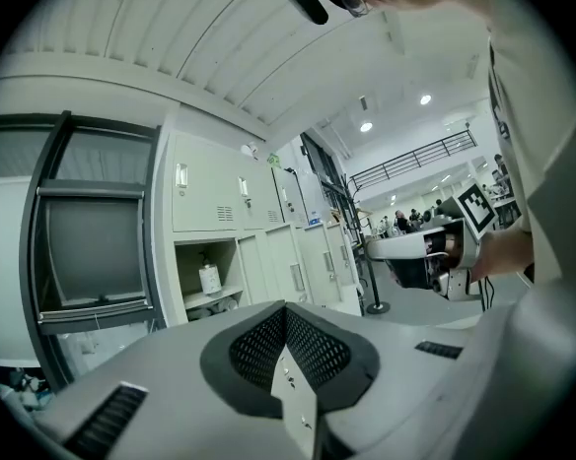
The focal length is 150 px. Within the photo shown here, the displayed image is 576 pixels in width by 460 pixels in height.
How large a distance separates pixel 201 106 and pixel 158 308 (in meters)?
1.742

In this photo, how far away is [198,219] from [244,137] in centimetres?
147.9

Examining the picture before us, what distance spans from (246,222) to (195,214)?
8.85 inches

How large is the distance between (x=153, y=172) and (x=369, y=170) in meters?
6.825

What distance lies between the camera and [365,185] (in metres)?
5.765

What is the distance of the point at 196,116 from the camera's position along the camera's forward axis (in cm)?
106.3

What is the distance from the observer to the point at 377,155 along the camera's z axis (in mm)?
5221

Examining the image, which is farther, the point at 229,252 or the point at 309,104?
the point at 309,104

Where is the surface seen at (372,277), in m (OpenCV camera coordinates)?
(0.987, 0.559, 1.576)

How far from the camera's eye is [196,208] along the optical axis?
492 millimetres

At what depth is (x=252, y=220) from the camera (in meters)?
0.693

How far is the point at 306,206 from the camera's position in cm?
113.4

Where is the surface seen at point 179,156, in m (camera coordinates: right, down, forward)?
(-0.426, -0.288, 0.467)

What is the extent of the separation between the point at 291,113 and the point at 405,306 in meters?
2.647

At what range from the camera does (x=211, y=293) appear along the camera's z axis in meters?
0.490

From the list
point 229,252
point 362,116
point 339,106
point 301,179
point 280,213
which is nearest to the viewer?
point 229,252

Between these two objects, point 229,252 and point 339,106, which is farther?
point 339,106

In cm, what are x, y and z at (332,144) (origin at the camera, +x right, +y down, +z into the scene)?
(181.2, -344.9, 534.5)

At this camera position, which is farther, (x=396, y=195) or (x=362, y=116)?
(x=396, y=195)

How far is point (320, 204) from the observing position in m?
1.350

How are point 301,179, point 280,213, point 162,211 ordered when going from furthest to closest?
point 301,179
point 280,213
point 162,211

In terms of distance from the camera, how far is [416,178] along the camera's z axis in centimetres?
463.0

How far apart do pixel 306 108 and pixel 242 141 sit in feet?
2.787
